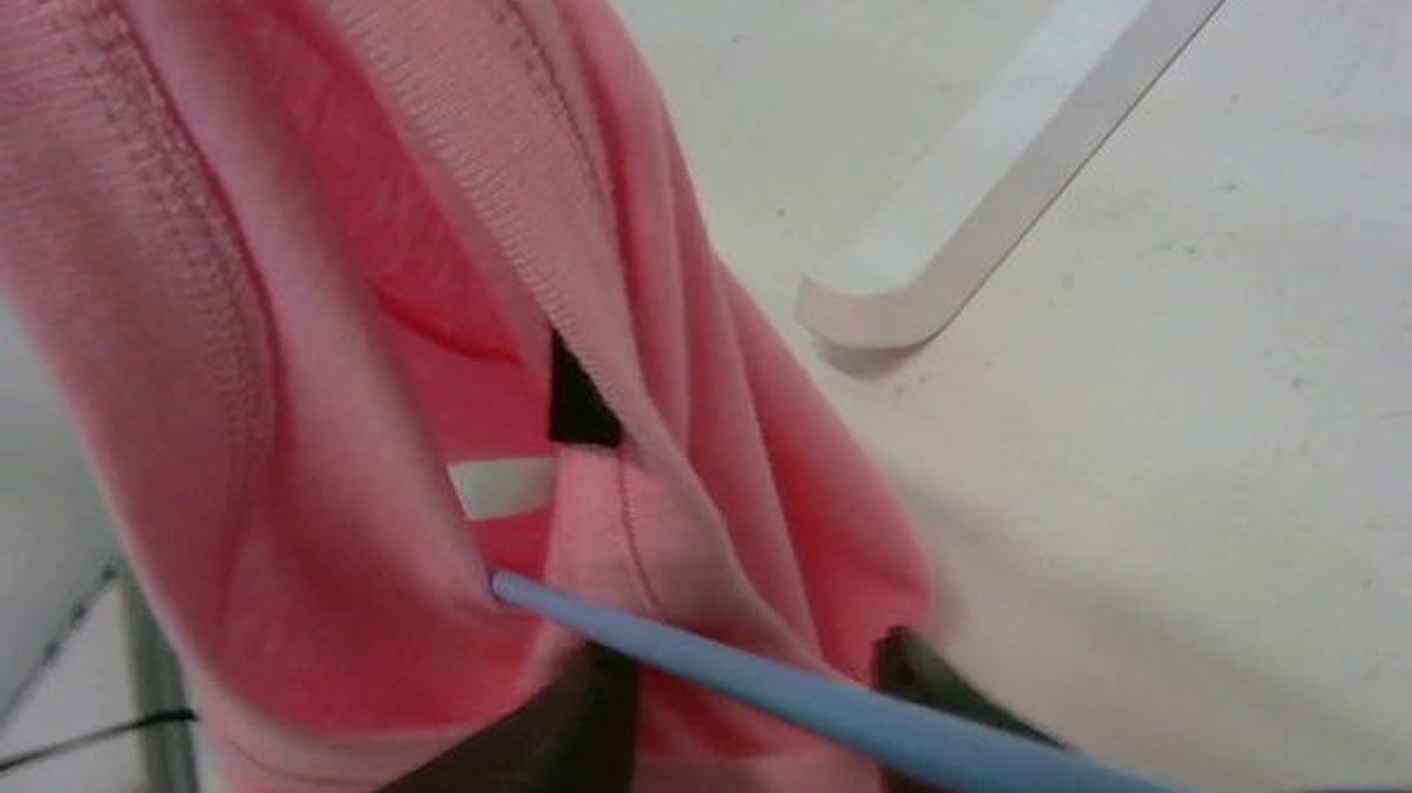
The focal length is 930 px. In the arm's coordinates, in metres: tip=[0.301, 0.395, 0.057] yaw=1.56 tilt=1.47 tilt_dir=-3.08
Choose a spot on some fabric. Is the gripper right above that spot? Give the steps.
Fabric: at (270, 355)
Going straight down, the gripper lands at: (754, 647)
Error right in the picture: about -0.017 m
Error up in the picture: about 0.015 m
Picture right, in the arm's axes = (cos(yaw), sin(yaw)) = (cos(1.56), sin(1.56)) = (0.011, 1.000)
Picture up, in the arm's axes = (-sin(yaw), cos(yaw)) = (-1.000, 0.011)
Move = error right * picture right + error up * picture up = -0.017 * (0.011, 1.000) + 0.015 * (-1.000, 0.011) = (-0.015, -0.017) m
Target = tip + move = (0.301, 0.395) + (-0.015, -0.017) = (0.286, 0.378) m
Distance to move = sqrt((-0.015)^2 + (-0.017)^2) = 0.023 m
Lined up (within 0.02 m)? 0.023 >= 0.02, so no
